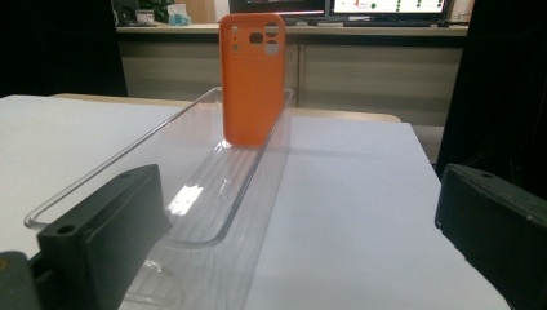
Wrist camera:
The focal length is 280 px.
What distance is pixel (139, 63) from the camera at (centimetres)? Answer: 168.1cm.
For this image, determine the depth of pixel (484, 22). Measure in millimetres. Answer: 967mm.
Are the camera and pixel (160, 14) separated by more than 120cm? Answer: Yes.
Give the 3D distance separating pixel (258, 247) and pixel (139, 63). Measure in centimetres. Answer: 178.1cm.
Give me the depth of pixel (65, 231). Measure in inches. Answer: 2.3in.
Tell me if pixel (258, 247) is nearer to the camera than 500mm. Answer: Yes.
